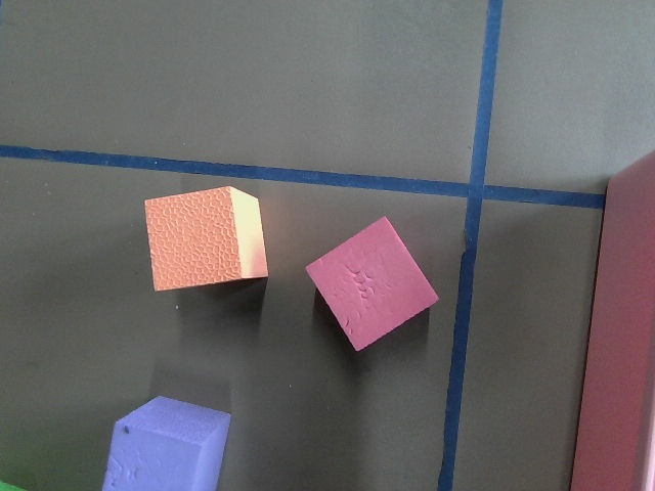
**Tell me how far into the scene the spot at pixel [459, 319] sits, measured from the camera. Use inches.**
The depth is 13 inches.

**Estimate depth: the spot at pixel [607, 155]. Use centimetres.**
Estimated at 33 centimetres.

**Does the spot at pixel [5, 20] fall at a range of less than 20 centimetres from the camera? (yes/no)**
No.

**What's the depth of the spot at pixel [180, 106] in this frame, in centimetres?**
Its depth is about 37 centimetres.

